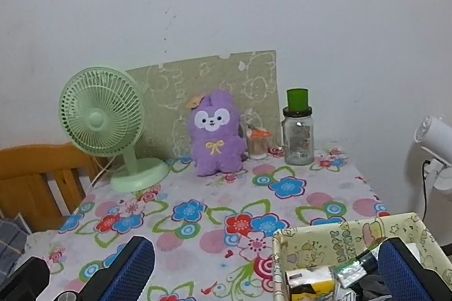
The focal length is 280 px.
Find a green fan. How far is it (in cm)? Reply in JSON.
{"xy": [100, 104], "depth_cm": 51.7}
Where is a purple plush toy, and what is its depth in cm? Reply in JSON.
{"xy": [218, 148], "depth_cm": 68.6}
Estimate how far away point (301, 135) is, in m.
0.682
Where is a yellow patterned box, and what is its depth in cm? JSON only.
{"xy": [331, 244], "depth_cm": 34.4}
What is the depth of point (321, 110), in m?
0.810
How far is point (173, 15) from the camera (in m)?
0.659
